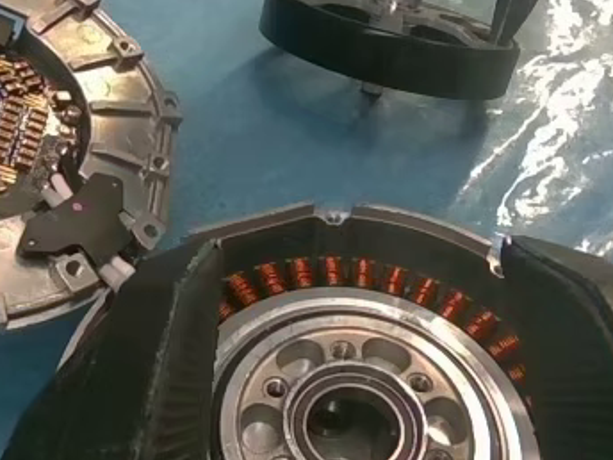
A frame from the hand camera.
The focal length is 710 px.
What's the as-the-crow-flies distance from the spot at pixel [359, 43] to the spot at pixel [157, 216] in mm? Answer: 97
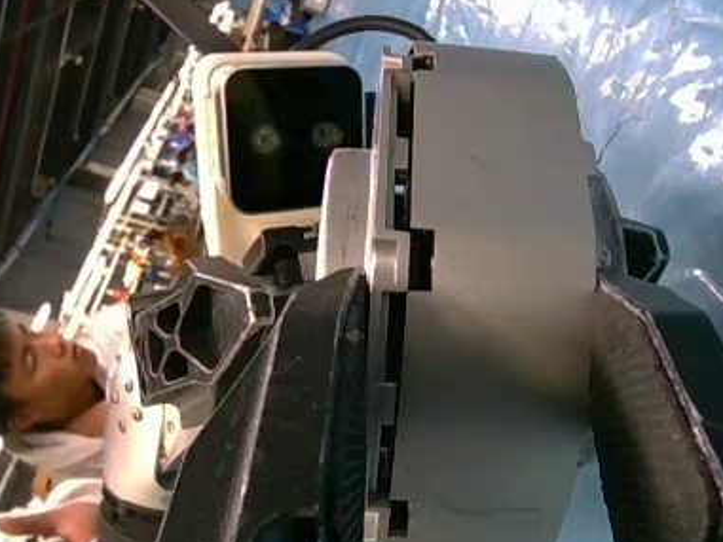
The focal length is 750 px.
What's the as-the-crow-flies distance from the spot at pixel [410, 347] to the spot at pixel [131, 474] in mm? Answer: 237
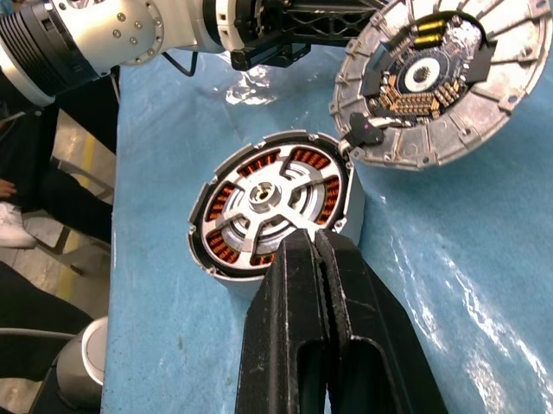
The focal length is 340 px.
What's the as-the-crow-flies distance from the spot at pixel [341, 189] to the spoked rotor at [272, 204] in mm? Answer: 34
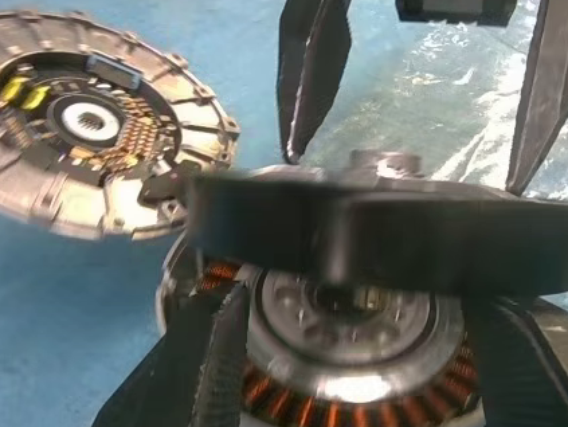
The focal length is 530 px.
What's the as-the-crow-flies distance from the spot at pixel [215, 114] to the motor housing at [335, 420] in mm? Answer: 110
